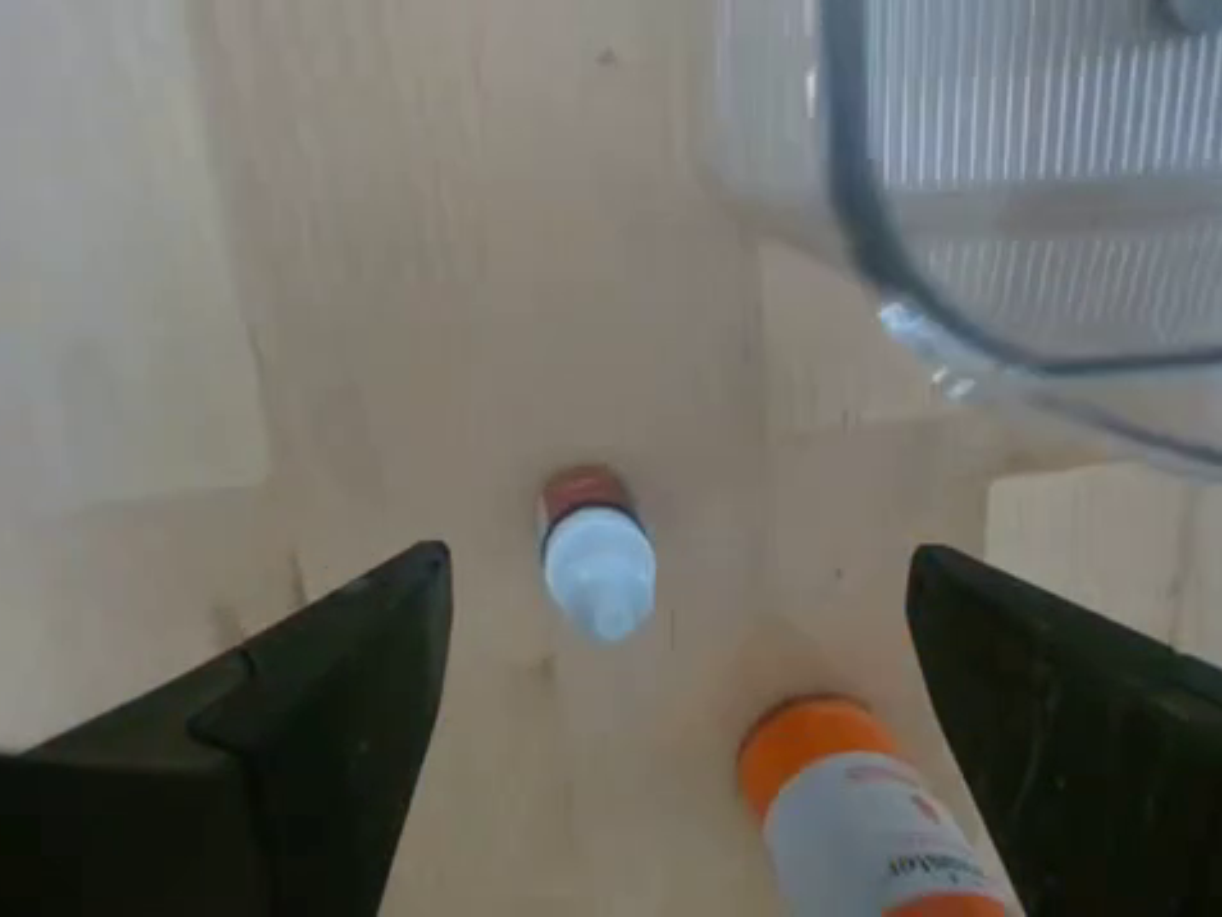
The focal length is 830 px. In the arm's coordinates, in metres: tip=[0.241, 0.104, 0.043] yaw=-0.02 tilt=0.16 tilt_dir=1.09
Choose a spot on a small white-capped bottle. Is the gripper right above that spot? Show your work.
Small white-capped bottle: pixel (595, 559)
Spot straight below the gripper: (649, 492)
Offset right in the image: about -0.012 m
Offset up in the image: about -0.001 m
Image right, in the arm's axes = (cos(yaw), sin(yaw)) = (cos(-0.02), sin(-0.02)) = (1.000, -0.020)
Image up, in the arm's axes = (-sin(yaw), cos(yaw)) = (0.020, 1.000)
Move = offset right * image right + offset up * image up = -0.012 * (1.000, -0.020) + (-0.001) * (0.020, 1.000) = (-0.012, -0.001) m
Target = tip + move = (0.241, 0.104) + (-0.012, -0.001) = (0.229, 0.103) m
Length of the move = sqrt((-0.012)^2 + (-0.001)^2) = 0.012 m
Lined up (within 0.02 m)? 0.012 < 0.02, so yes
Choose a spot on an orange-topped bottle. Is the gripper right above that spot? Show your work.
Orange-topped bottle: pixel (851, 782)
Spot straight below the gripper: (649, 492)
Offset right in the image: about 0.036 m
Offset up in the image: about -0.049 m
Image right, in the arm's axes = (cos(yaw), sin(yaw)) = (cos(-0.02), sin(-0.02)) = (1.000, -0.020)
Image up, in the arm's axes = (-sin(yaw), cos(yaw)) = (0.020, 1.000)
Move = offset right * image right + offset up * image up = 0.036 * (1.000, -0.020) + (-0.049) * (0.020, 1.000) = (0.035, -0.050) m
Target = tip + move = (0.241, 0.104) + (0.035, -0.050) = (0.276, 0.054) m
Length of the move = sqrt(0.035^2 + (-0.050)^2) = 0.061 m
Lined up (within 0.02 m)? 0.061 >= 0.02, so no
